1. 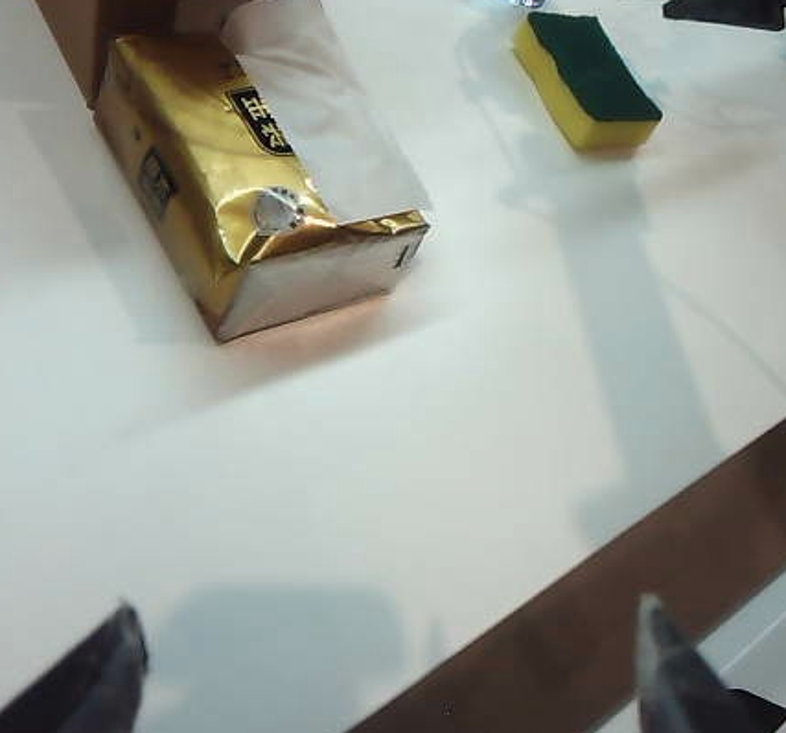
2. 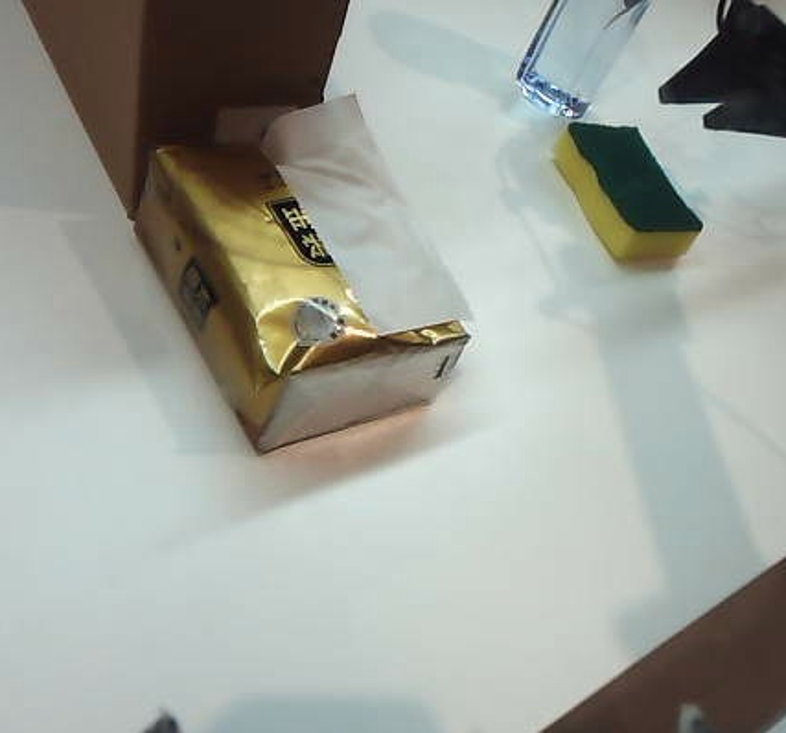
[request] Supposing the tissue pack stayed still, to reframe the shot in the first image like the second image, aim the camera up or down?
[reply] up
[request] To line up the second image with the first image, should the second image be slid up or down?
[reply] up
